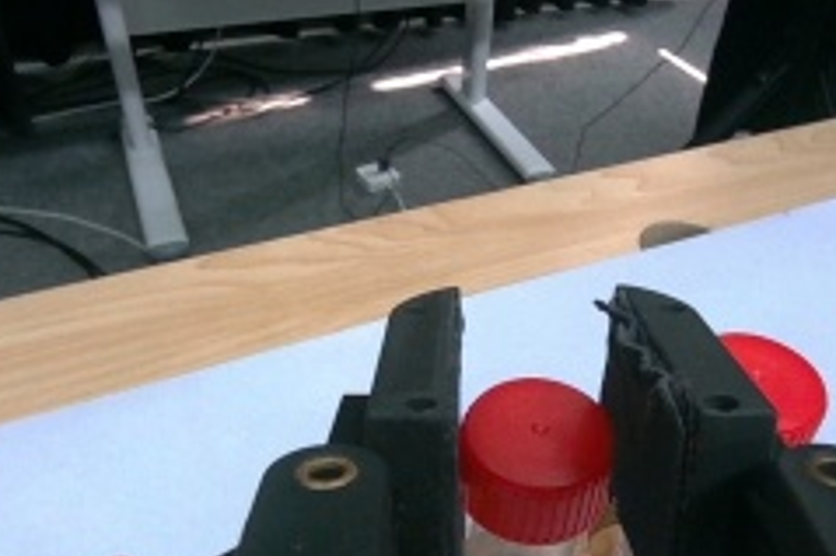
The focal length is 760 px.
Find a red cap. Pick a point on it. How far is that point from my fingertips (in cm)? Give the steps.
Where the fingertips would meet: at (529, 380), depth ≈ 11.4 cm
Red cap: at (533, 431), depth ≈ 8.7 cm
Ahead = object depth - fingertip depth = 8.7 - 11.4 = -2.7 cm
Right of the fingertips ≈ -0.2 cm
Down from the fingertips ≈ 0.4 cm
Distance = sqrt(ahead^2 + right^2 + down^2) = sqrt((-2.7)^2 + (-0.2)^2 + 0.4^2) = 2.7 cm
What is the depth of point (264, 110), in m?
1.737
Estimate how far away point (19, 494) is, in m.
0.240
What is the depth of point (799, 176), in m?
0.461
